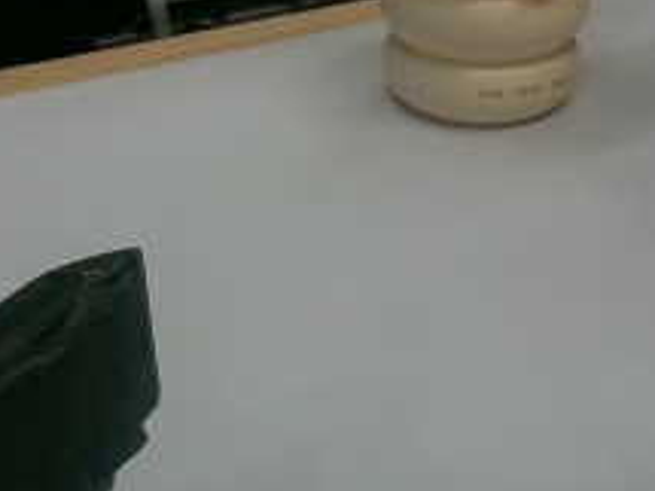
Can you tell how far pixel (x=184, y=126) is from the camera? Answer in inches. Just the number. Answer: 14
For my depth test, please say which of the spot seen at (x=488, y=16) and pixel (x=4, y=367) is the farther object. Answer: spot seen at (x=488, y=16)
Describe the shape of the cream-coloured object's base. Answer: Round, with bulging stacked tiers
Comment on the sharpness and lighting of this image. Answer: Blurry and dimly lit
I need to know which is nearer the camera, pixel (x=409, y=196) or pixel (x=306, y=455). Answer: pixel (x=306, y=455)
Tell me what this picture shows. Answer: A pale grey-white surface with the lower part of a rounded cream object bearing small lettering at the top, a dark, jagged gripper finger at the lower left, and a light wooden edge at the upper left.
